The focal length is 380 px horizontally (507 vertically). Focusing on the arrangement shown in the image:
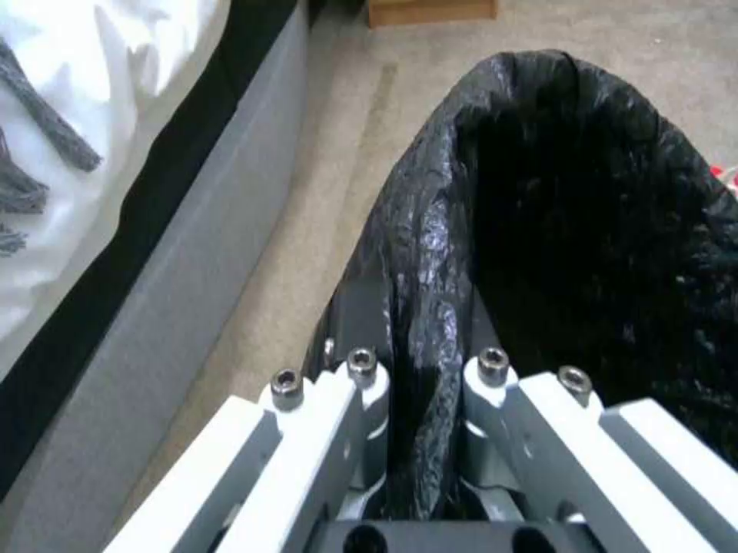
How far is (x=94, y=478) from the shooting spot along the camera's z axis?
0.44m

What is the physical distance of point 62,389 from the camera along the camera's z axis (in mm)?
373

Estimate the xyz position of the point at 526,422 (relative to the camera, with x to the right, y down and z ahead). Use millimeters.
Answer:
(32, 22, 76)

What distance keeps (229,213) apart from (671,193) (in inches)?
22.63

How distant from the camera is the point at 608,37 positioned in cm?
99.0

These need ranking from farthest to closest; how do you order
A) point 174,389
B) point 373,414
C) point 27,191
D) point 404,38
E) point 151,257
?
1. point 404,38
2. point 174,389
3. point 151,257
4. point 27,191
5. point 373,414

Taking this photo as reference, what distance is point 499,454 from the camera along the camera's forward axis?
86 mm

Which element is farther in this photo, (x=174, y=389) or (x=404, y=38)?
(x=404, y=38)

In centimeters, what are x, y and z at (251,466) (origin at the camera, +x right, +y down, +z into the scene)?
(-2.3, 2.9, 7.4)

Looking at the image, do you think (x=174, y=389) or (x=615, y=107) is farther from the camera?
(x=174, y=389)

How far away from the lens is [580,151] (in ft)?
0.56

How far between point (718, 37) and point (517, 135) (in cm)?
117.2

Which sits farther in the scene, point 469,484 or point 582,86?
point 582,86

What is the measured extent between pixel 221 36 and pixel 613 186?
589 millimetres

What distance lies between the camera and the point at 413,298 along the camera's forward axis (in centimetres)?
10.3

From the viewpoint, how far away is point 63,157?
29.5 cm

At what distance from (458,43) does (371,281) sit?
3.701 ft

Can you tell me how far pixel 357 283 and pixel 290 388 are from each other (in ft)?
0.12

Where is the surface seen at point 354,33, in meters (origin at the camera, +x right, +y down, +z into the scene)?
(-0.040, -0.589, 1.216)

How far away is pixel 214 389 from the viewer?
591 mm

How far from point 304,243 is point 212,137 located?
0.739ft

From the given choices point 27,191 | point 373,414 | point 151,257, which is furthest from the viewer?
point 151,257

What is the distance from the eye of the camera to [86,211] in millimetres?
322
